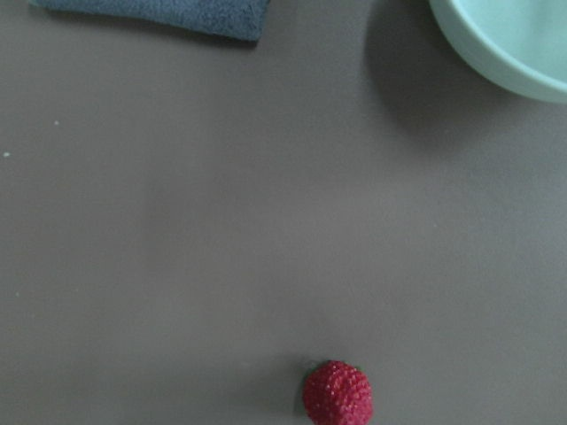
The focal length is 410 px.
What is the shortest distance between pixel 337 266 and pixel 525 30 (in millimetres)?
146

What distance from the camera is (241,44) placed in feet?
0.685

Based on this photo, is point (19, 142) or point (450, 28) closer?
point (450, 28)

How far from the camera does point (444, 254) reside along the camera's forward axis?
202 mm

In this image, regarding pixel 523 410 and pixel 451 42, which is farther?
pixel 523 410

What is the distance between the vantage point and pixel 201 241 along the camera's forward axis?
0.686 ft

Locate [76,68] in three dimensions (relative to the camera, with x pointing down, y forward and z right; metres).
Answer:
(-0.074, 0.213, -0.108)

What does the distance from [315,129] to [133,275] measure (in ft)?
0.393

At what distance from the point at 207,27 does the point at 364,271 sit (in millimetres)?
143

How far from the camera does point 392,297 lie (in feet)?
0.667

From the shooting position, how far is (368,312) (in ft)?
0.669

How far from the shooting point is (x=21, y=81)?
0.215 m

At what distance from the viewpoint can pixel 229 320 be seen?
20.8cm

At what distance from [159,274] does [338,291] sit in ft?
0.301

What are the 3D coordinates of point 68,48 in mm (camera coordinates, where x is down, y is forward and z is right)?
(-85, 214, -113)

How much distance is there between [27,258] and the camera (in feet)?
0.703

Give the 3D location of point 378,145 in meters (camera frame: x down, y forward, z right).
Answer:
(-0.033, 0.204, 0.047)

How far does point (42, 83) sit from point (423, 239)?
21.2 cm

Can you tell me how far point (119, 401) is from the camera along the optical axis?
0.691 feet

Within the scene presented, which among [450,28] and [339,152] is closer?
[450,28]

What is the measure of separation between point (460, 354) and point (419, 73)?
0.462ft
